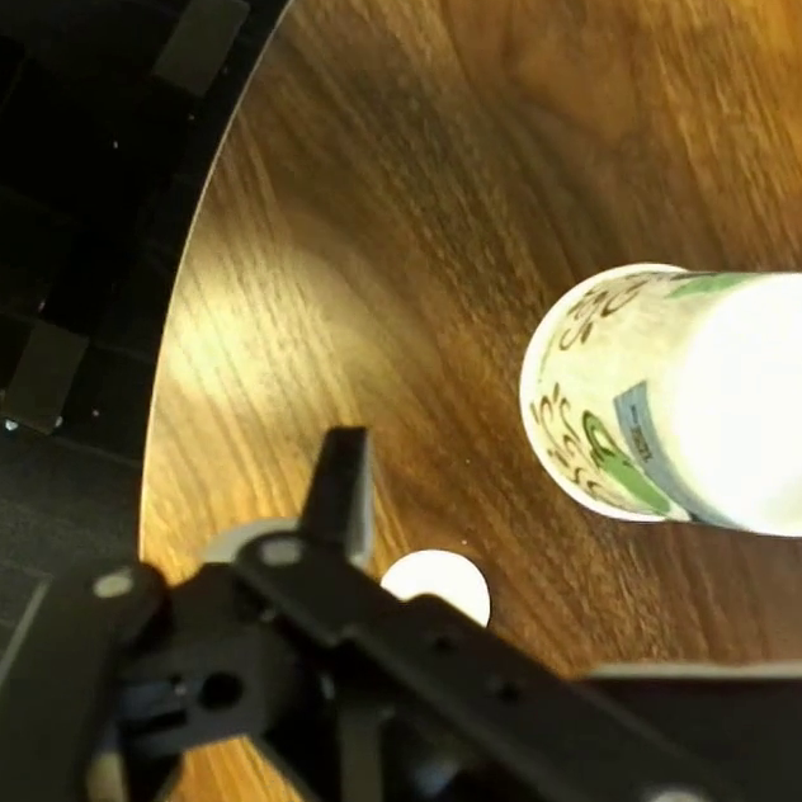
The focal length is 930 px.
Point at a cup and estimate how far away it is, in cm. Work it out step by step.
Location: (721, 381)
Opposite edges: (706, 523), (727, 274)
Size in the image = √((727 − 706)² + (523 − 274)²) = 250 px
Real size ≈ 5.9 cm
Depth = focal length × real size ÷ size in the image = 930 × 5.9 ÷ 250 = 21.9 cm
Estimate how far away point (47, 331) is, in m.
1.224
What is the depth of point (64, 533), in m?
1.312
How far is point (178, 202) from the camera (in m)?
1.312
